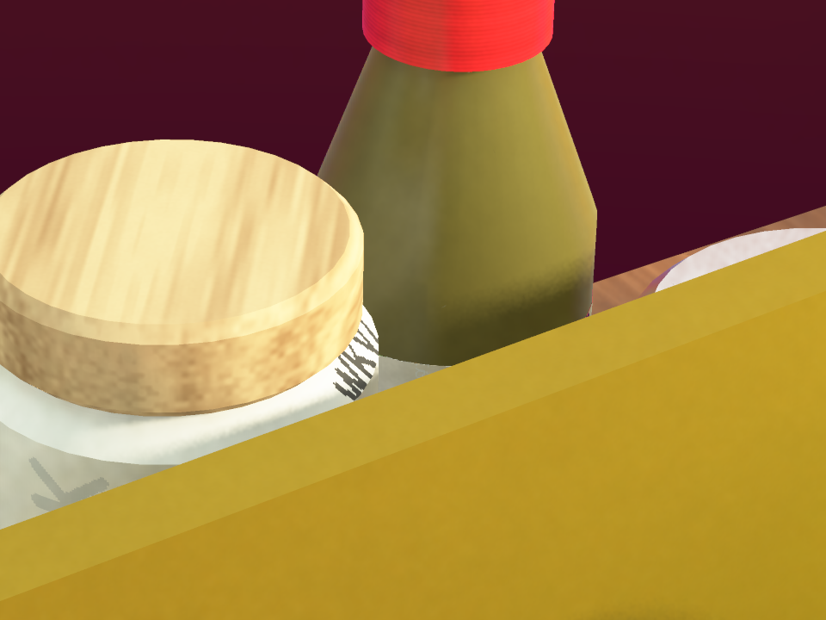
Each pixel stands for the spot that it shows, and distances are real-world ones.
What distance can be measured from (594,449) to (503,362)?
0.02 metres

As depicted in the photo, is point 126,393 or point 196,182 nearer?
point 126,393

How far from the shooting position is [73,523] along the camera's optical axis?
1.208 feet

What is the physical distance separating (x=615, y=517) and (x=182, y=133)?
202.7 cm

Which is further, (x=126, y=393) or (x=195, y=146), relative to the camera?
(x=195, y=146)

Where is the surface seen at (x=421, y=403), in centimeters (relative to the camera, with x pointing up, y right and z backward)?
(-1.3, 0.1, -39.3)

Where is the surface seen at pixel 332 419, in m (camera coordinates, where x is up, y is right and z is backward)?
(-0.015, -0.011, -0.389)

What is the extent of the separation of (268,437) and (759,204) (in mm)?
1982

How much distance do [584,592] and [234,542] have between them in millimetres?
68

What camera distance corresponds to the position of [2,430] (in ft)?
1.32

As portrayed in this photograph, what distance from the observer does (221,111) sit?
245.8cm

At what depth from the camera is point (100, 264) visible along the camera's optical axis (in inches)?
15.77

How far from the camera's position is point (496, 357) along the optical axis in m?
0.40

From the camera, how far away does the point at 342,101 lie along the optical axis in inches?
97.59

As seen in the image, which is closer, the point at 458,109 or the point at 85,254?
the point at 85,254

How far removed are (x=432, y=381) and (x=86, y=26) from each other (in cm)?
222.8

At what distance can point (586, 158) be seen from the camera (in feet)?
7.88

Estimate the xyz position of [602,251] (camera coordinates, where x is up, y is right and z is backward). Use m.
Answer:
(0.047, 0.150, -2.273)

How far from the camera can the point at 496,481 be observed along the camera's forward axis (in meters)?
0.40

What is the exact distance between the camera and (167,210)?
1.358 feet

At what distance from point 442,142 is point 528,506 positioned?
6.8 cm
